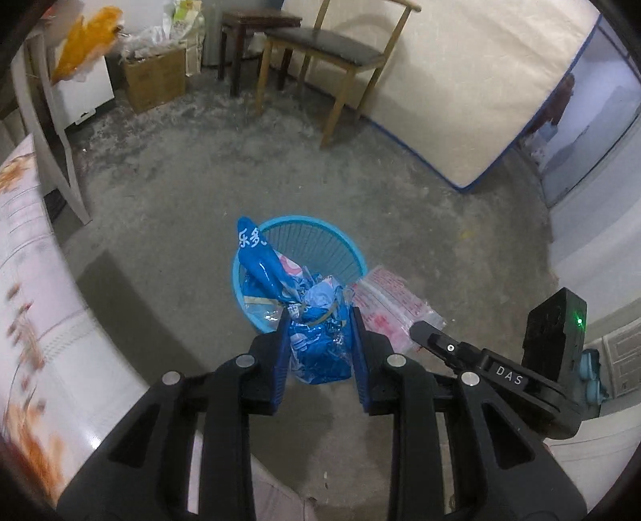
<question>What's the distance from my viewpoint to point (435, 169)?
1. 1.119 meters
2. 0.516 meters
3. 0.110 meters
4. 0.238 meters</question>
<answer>1</answer>
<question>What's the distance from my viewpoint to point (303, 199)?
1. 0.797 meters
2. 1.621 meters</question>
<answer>1</answer>
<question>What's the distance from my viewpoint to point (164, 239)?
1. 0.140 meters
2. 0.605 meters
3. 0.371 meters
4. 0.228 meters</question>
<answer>2</answer>
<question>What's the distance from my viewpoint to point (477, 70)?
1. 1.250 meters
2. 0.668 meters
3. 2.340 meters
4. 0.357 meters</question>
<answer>2</answer>
